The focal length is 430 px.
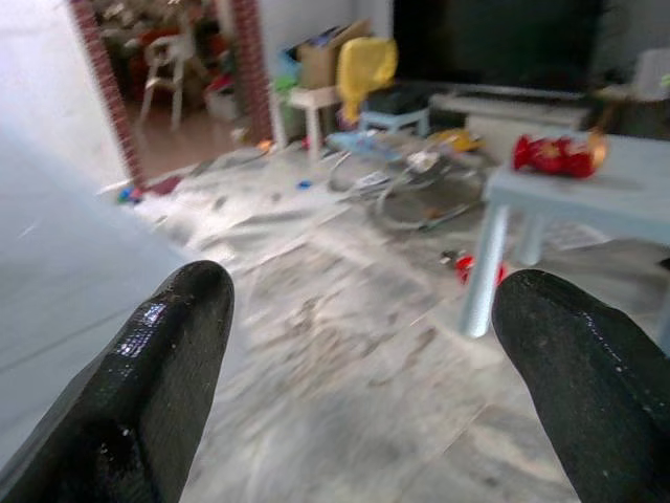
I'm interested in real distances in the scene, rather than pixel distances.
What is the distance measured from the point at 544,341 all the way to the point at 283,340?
114.8 centimetres

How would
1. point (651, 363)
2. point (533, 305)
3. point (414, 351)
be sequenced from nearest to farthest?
point (651, 363), point (533, 305), point (414, 351)

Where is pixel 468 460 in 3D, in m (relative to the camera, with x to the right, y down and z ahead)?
(0.267, 0.432, 0.870)

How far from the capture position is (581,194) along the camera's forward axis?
0.877 m

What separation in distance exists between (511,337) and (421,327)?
3.737 ft

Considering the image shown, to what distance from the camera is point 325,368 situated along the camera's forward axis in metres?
1.094

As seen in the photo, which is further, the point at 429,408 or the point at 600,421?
the point at 429,408

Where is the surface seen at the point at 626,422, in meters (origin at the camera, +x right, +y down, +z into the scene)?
(0.043, 0.026, 0.063)

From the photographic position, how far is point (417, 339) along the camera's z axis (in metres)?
1.161

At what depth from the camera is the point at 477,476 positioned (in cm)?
84.3

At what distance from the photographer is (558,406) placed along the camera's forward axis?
81 millimetres

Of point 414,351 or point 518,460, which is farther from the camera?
point 414,351

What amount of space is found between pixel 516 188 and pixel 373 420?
1.982 feet

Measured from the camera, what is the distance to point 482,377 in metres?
1.038

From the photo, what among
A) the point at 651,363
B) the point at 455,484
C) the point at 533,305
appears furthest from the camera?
the point at 455,484

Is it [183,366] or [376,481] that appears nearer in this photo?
[183,366]

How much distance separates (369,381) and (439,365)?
0.187 meters

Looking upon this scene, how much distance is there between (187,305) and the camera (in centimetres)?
7.6

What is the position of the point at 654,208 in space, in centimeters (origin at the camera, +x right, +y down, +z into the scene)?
(61.6, -8.3, 82.3)

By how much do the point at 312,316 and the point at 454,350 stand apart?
416 millimetres

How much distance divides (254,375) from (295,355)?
11.9 cm

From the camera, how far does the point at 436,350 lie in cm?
112.4

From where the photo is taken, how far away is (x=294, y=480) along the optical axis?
0.855 meters
